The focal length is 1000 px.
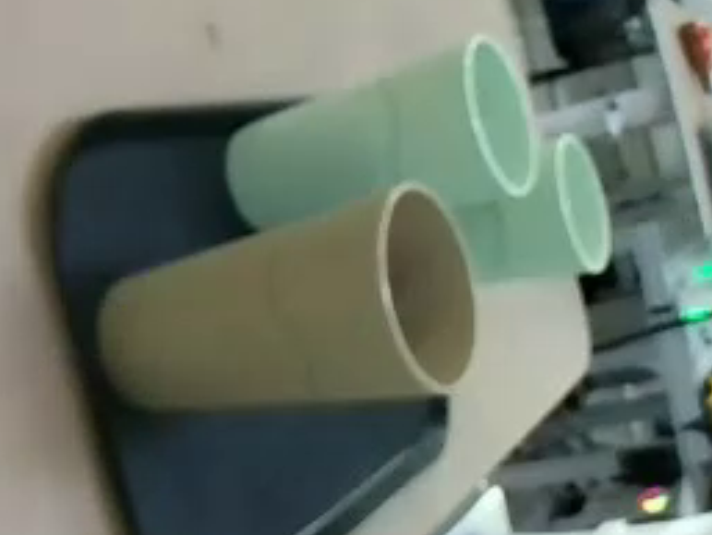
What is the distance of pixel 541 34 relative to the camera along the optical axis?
341.8cm

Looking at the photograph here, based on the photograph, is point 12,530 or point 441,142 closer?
point 12,530

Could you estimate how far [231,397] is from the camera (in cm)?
43.1

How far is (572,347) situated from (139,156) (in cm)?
64.5

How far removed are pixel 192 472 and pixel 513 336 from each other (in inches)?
18.36

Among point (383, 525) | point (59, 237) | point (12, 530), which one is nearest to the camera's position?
point (12, 530)

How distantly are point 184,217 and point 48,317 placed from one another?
11.6 centimetres

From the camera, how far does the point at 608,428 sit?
2.529m

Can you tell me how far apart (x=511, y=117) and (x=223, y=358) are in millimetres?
229

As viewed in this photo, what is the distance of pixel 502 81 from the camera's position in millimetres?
541

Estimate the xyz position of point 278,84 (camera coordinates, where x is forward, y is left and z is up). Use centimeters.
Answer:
(63.7, 5.0, 11.6)

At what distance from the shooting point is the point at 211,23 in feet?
1.917

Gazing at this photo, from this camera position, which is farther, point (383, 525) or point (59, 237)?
point (383, 525)

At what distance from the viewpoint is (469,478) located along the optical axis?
76.8cm

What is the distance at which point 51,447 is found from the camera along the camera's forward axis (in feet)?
1.388

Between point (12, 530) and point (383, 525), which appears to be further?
point (383, 525)

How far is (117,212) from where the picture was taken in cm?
48.6

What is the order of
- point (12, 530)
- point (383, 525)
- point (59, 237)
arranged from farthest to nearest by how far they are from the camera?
point (383, 525) → point (59, 237) → point (12, 530)

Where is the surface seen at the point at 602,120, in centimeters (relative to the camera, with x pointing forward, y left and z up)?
(223.7, -56.3, 33.2)

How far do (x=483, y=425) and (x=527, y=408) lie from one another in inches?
3.86

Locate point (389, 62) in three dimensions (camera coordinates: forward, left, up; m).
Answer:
(0.785, -0.026, 0.162)

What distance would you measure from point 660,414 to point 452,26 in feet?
5.502

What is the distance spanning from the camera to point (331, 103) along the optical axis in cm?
53.0
